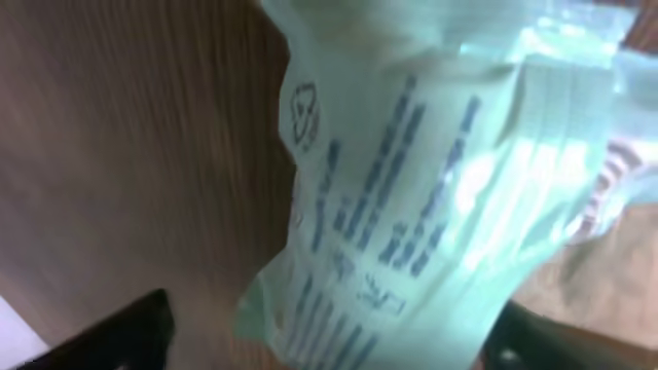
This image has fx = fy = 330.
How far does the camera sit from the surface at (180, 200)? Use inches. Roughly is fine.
5
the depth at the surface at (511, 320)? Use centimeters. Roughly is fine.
8
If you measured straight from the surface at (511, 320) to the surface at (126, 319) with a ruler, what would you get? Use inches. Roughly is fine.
3
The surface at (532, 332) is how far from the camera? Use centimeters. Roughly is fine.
7
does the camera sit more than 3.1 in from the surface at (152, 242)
Yes.
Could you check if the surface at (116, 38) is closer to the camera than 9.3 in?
Yes.
